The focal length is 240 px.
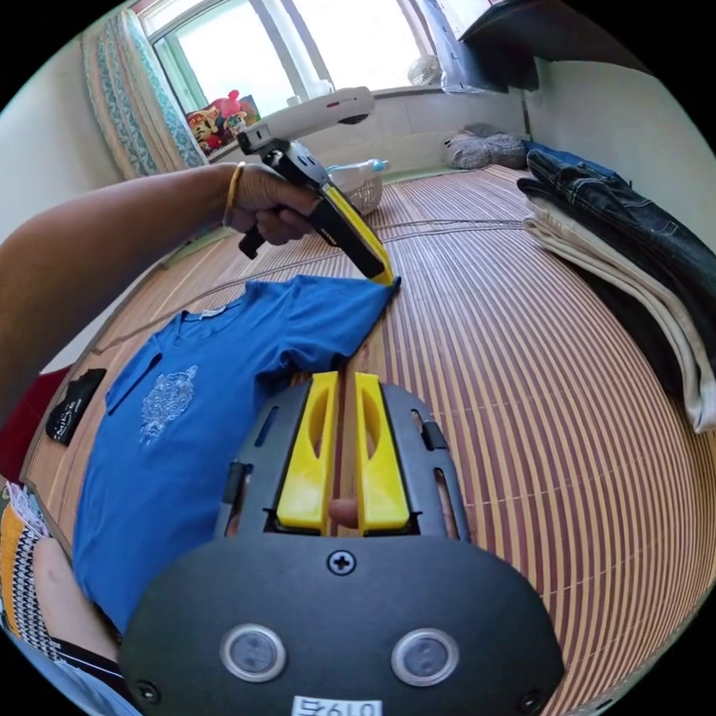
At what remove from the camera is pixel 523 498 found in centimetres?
17.3

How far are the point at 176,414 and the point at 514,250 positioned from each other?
0.78 meters

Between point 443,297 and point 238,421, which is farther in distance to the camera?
point 443,297

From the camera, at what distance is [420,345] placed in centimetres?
33.4

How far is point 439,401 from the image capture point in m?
0.27

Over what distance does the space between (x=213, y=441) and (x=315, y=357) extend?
208 mm

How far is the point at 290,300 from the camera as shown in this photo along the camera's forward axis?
49.2 cm

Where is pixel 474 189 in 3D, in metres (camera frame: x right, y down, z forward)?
(0.505, -0.730, 0.833)

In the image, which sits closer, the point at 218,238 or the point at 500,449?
the point at 500,449

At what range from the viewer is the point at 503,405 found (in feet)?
0.80

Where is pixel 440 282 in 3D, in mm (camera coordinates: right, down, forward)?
(152, -139, 419)

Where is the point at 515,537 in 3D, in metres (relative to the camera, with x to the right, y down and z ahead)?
(0.148, 0.158, 0.153)

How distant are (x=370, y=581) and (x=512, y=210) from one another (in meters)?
0.93

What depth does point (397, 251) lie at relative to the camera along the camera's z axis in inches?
21.56

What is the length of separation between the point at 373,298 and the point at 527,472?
347 millimetres

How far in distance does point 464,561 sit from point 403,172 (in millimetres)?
1992

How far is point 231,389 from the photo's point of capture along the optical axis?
14.73 inches

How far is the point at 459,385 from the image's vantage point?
0.904 ft

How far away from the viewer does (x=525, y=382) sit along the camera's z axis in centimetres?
25.2

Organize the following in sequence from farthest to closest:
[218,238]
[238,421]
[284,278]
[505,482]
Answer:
[218,238] → [284,278] → [238,421] → [505,482]

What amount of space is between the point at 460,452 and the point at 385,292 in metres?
0.29

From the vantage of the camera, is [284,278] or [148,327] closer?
[284,278]

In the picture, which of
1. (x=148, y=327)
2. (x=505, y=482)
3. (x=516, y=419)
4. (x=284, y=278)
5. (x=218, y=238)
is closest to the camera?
(x=505, y=482)
